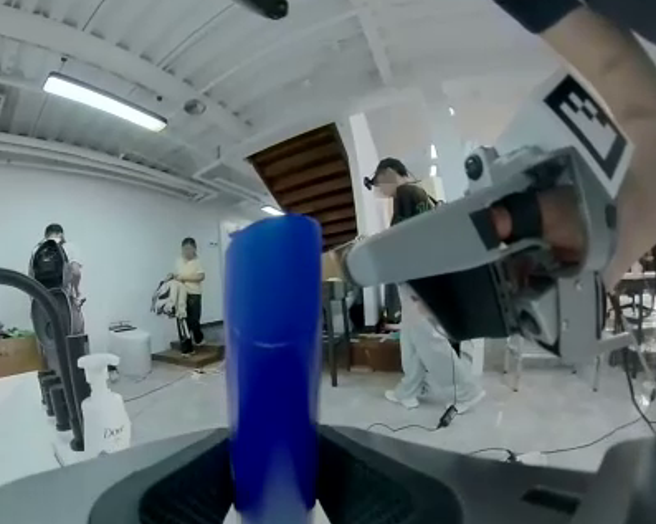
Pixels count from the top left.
**Between the spot at pixel 195,417 and the spot at pixel 232,106, which is further from where the shot was taken?**
The spot at pixel 232,106.

**Between the spot at pixel 458,417 and the spot at pixel 446,192, which is further from where the shot was taken?**
The spot at pixel 446,192.

**Between the spot at pixel 118,126 and the spot at pixel 142,270, which is further from where the shot was taken?**
The spot at pixel 142,270.

**Between the spot at pixel 458,417 and the spot at pixel 118,126, what's the distance, in centimetres? A rough figure will do.**
408 centimetres.

**Give me the depth of the spot at pixel 124,131. Answer in centimetres. A rough figure will do.**
223 centimetres.

**The spot at pixel 446,192 to the spot at pixel 142,270, how far, in centimetres? A rough figure will do.**
359 centimetres.

**Quick check: how far is the spot at pixel 232,106 from the spot at pixel 124,131, in centimetres? A rough figure will do.**
129 centimetres.

